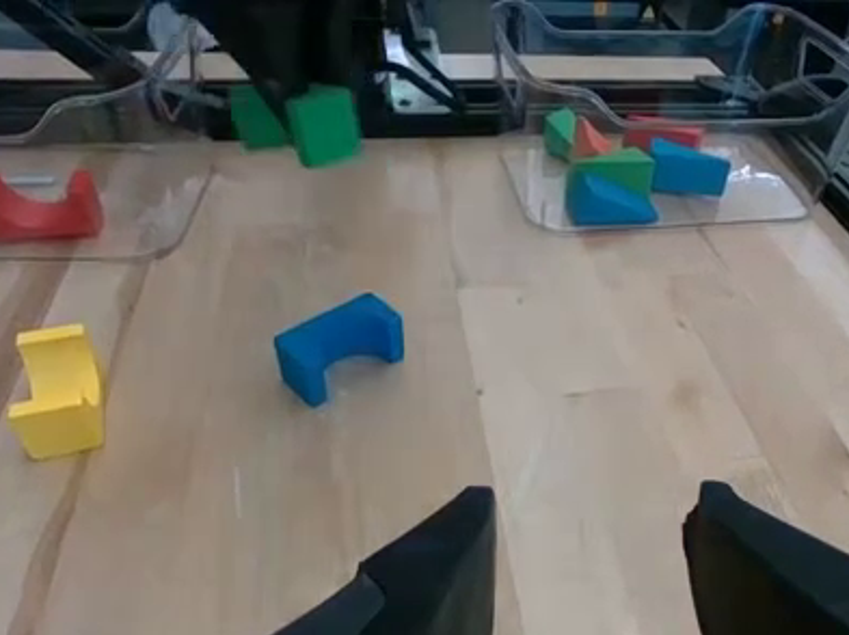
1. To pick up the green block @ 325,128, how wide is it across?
1.3 in
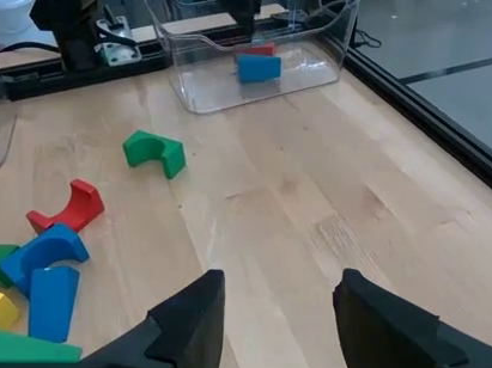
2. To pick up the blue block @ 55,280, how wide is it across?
1.3 in
